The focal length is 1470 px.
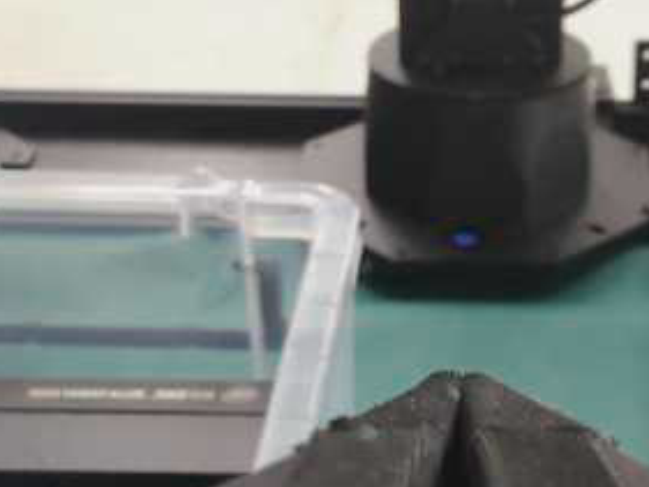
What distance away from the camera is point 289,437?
329 mm

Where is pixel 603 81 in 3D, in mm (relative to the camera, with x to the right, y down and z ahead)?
(178, -103, 935)

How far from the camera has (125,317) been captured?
534 mm

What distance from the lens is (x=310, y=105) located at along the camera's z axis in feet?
3.019

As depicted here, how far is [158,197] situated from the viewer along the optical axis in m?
0.509

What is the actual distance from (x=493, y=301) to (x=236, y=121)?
0.267 m

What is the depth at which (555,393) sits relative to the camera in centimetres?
64.6

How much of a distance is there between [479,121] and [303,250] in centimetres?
26.3

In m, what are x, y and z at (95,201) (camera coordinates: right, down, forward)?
(-0.078, -0.014, 0.514)

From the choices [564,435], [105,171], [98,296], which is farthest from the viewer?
[105,171]

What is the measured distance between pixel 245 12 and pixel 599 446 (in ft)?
9.219

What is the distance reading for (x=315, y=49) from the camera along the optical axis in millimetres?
2730

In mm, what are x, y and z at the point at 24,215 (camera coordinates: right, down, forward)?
(-103, -9, 519)

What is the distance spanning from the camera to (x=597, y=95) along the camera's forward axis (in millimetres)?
914

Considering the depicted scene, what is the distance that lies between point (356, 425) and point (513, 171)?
61.7 cm

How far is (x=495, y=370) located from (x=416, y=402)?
0.524m

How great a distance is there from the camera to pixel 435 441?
5.36 inches

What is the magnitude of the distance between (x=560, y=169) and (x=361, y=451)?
2.120 ft

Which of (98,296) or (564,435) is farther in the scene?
(98,296)

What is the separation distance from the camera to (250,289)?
512 mm

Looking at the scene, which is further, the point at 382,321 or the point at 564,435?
the point at 382,321

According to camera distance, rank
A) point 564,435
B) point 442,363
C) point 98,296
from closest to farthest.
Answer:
point 564,435
point 98,296
point 442,363

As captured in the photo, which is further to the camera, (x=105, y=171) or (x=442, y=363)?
(x=105, y=171)
